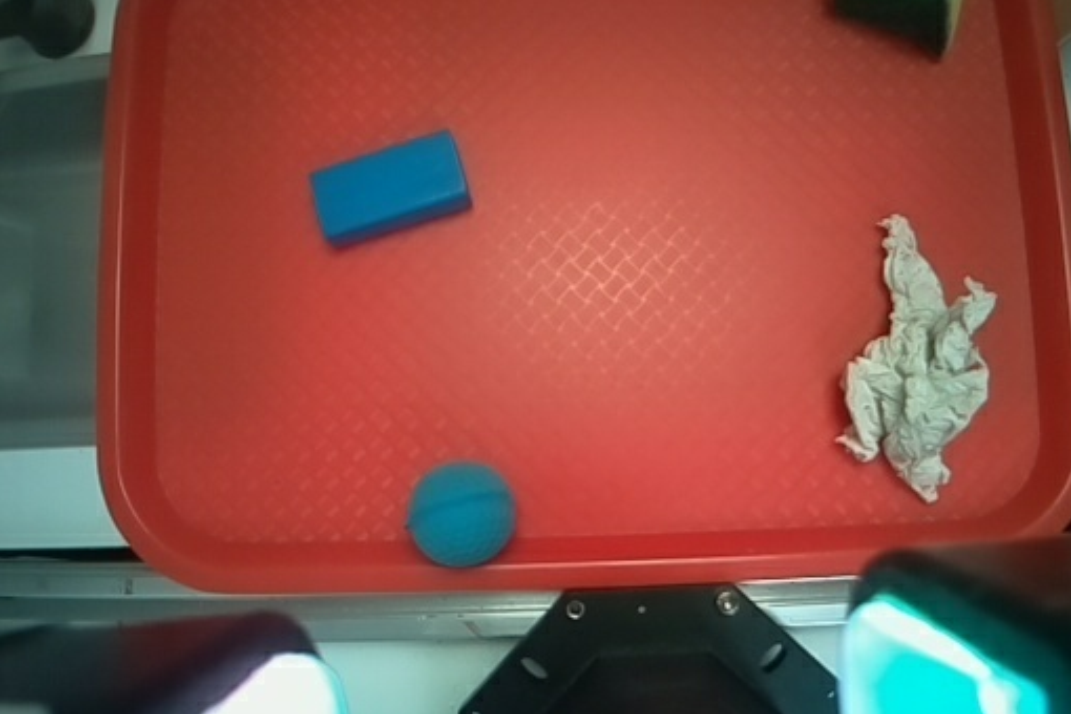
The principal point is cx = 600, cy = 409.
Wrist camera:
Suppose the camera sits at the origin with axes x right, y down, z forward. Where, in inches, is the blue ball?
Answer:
[-2.1, 1.6, 10.5]
